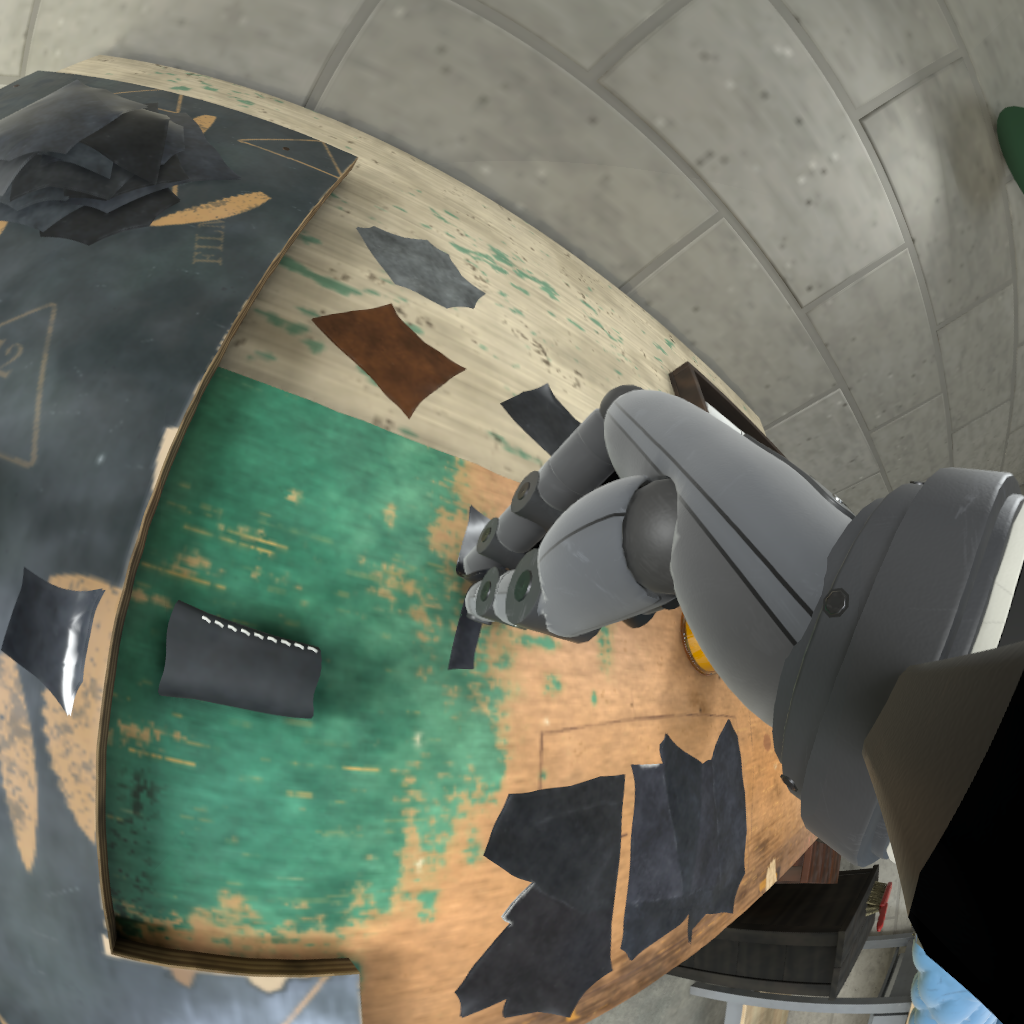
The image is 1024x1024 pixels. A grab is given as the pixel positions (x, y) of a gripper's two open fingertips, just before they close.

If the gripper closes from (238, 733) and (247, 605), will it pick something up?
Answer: Yes

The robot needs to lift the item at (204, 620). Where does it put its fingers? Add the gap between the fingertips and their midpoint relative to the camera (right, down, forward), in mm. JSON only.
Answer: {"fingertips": [[231, 742], [253, 597]], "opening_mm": 47, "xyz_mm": [-84, 48, 115]}

